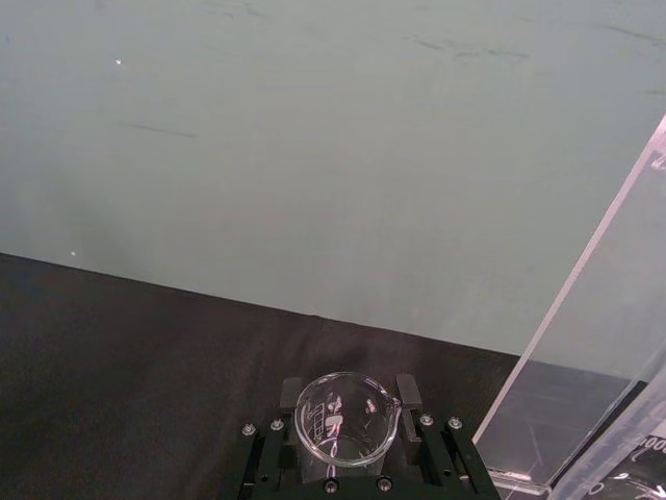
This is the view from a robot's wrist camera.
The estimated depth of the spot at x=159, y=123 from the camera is 60.9 cm.
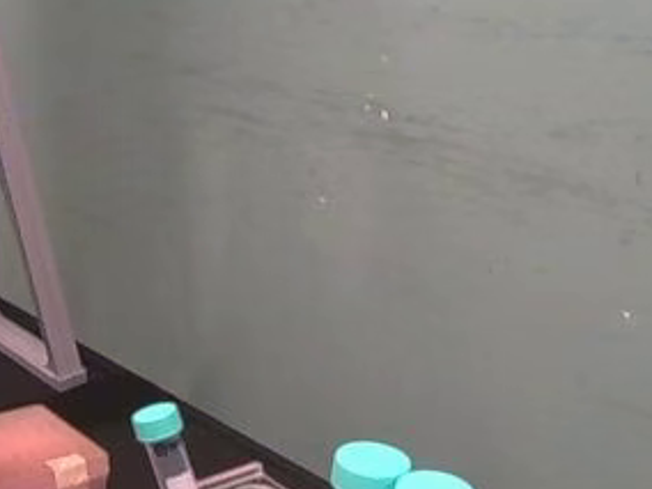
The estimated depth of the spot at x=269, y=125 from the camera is 113.4 cm.
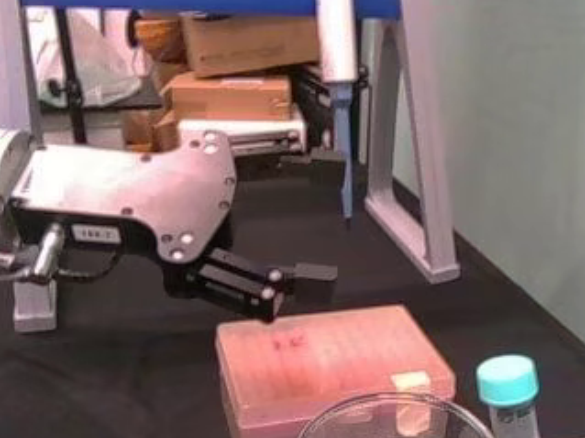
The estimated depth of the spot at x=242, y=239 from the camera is 65.8 cm.
